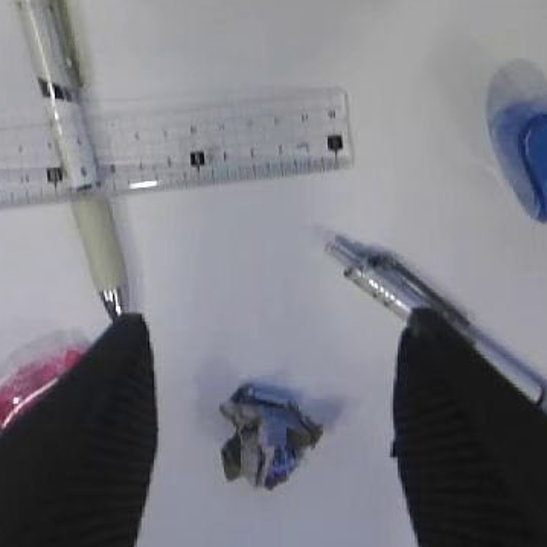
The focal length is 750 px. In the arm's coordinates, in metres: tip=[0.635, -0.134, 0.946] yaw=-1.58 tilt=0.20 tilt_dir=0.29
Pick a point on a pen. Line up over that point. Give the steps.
Pen: pixel (377, 271)
Spot straight below the gripper: (287, 147)
Offset right in the image ≈ 0.032 m
Offset up in the image ≈ -0.044 m
Image right, in the arm's axes = (cos(yaw), sin(yaw)) = (cos(-1.58), sin(-1.58)) = (-0.009, -1.000)
Image up, in the arm's axes = (-sin(yaw), cos(yaw)) = (1.000, -0.009)
Move = offset right * image right + offset up * image up = 0.032 * (-0.009, -1.000) + (-0.044) * (1.000, -0.009) = (-0.044, -0.032) m
Goal = tip + move = (0.635, -0.134) + (-0.044, -0.032) = (0.591, -0.166) m
Length of the move = sqrt((-0.044)^2 + (-0.032)^2) = 0.054 m
Lined up to begin with (within 0.02 m)? 0.054 >= 0.02, so no
